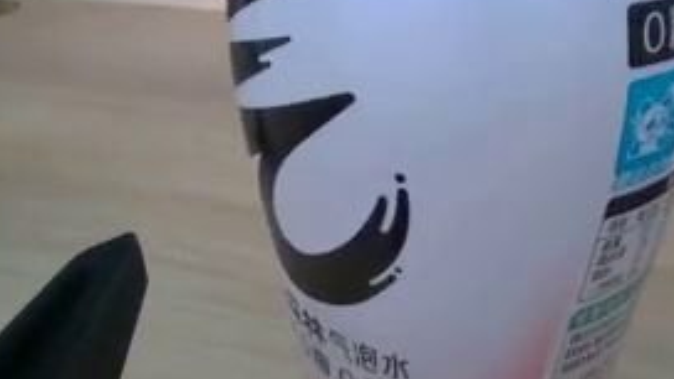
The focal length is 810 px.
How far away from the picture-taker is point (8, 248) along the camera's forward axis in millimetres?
341

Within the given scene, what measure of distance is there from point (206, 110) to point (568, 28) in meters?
0.369

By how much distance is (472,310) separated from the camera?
105 millimetres

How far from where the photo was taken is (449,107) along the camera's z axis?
3.59 inches

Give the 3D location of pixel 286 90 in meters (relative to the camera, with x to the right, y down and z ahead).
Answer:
(-0.006, -0.011, 0.100)

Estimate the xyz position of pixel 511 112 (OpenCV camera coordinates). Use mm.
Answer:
(19, -8, 91)

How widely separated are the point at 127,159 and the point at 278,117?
1.027 ft

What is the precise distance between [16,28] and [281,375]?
40.3 cm

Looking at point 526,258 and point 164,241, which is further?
point 164,241

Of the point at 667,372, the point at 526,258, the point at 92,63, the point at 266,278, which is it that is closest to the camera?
the point at 526,258

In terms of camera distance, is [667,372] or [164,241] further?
[164,241]

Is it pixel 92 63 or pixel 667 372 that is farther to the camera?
pixel 92 63

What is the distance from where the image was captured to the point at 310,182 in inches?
4.04

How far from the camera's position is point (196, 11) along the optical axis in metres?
0.571

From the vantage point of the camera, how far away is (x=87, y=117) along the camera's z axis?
0.448m

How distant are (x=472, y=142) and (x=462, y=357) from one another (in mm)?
33

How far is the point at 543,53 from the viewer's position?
0.290 feet

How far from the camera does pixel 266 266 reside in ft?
1.047

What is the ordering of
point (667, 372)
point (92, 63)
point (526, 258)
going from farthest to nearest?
point (92, 63) → point (667, 372) → point (526, 258)

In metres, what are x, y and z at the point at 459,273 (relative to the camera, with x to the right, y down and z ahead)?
(0.016, 0.011, 0.102)

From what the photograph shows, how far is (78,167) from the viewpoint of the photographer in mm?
398

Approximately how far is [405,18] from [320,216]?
2.8cm

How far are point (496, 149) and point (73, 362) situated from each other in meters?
0.055
